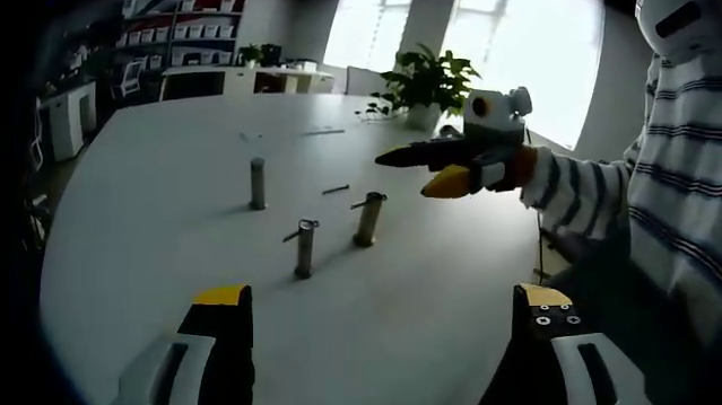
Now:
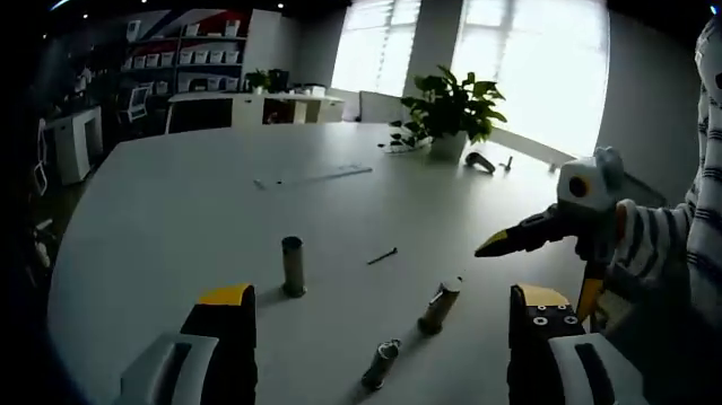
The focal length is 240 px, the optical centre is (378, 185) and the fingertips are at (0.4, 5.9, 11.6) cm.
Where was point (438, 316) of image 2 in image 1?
[367, 225]
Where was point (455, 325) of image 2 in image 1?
[388, 243]
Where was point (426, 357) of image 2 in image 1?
[355, 262]
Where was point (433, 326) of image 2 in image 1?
[365, 238]
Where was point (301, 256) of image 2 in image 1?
[263, 175]
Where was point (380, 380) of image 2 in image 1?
[308, 266]
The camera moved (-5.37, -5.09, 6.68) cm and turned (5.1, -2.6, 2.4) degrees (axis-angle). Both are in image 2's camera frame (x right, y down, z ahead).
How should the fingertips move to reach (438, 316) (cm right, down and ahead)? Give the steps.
Same point in image 1: (367, 225)
Lens distortion: too large to triangulate
Depth by eye ≈ 19.5 cm
Right of the camera ≈ 5.6 cm
Down from the camera ≈ 12.3 cm
From the fingertips = (right, down, depth) - fingertips = (5.6, 12.3, 19.5) - (0.4, 5.9, 11.6) = (5.2, 6.4, 7.9) cm
Between the fingers? no
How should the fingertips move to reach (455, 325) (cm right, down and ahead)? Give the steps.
Same point in image 1: (388, 243)
Lens distortion: too large to triangulate
Depth by eye ≈ 21.5 cm
Right of the camera ≈ 8.2 cm
Down from the camera ≈ 15.0 cm
From the fingertips = (right, down, depth) - fingertips = (8.2, 15.0, 21.5) - (0.4, 5.9, 11.6) = (7.8, 9.1, 9.9) cm
Between the fingers? no
